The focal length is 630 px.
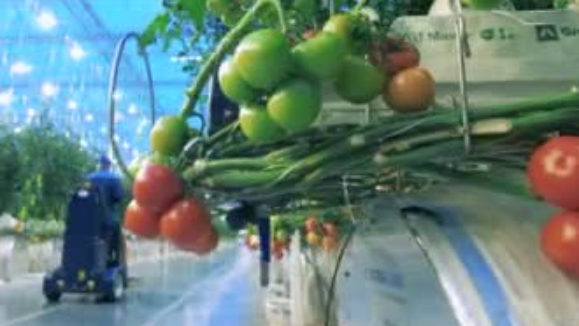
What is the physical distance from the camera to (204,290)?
1002 centimetres

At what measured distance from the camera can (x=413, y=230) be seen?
0.77 meters

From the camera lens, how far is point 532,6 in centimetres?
111

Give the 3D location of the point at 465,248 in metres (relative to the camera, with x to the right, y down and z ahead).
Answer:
(0.18, 0.09, 0.70)

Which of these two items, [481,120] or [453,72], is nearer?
[481,120]

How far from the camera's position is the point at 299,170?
60cm

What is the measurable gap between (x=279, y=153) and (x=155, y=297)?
28.2 ft

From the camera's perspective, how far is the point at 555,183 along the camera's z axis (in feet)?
1.76

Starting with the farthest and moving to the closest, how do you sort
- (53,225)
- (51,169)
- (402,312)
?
(53,225)
(51,169)
(402,312)

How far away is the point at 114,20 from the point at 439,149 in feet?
54.4

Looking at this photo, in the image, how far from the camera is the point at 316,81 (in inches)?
21.7

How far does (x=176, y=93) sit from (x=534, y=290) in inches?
839

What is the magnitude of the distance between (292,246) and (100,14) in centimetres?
1158

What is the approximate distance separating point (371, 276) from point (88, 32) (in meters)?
15.5

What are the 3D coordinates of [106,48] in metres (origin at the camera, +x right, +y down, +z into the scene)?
(-5.18, -3.25, 17.26)

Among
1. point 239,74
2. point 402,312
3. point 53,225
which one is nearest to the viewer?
point 239,74

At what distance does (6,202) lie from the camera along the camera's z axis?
32.5 feet

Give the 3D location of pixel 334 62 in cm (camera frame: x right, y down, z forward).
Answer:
(4, -9, 55)

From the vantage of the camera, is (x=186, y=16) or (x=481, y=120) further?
(x=186, y=16)

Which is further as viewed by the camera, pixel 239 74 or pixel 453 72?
pixel 453 72

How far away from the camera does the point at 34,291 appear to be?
913 centimetres

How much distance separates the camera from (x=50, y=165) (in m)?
11.6

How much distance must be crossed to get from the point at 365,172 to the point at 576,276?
8.4 inches
